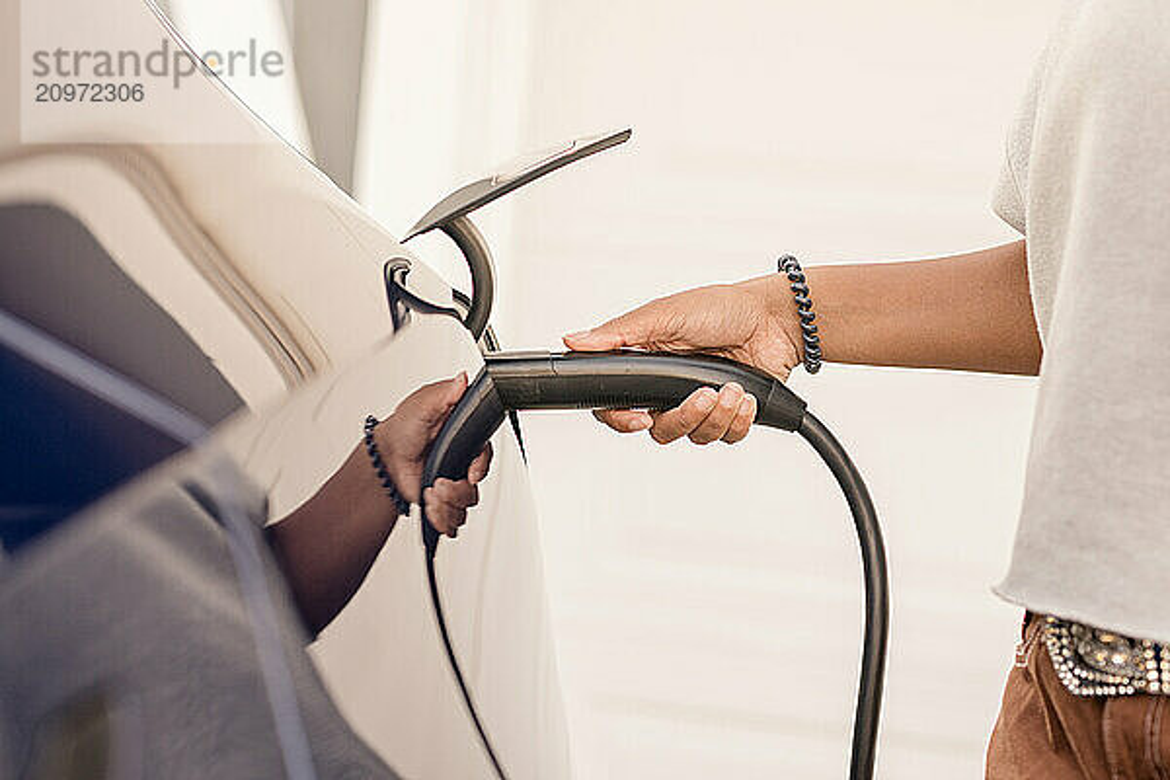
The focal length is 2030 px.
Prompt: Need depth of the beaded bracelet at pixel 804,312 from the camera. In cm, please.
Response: Approximately 111.8 cm

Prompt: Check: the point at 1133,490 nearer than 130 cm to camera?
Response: Yes

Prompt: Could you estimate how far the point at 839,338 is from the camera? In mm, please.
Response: Approximately 1111 mm

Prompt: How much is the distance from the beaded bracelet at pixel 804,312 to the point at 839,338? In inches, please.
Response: Approximately 1.0 in

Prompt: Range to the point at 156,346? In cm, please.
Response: Approximately 60.1 cm

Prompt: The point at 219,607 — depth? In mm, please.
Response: Approximately 600 mm

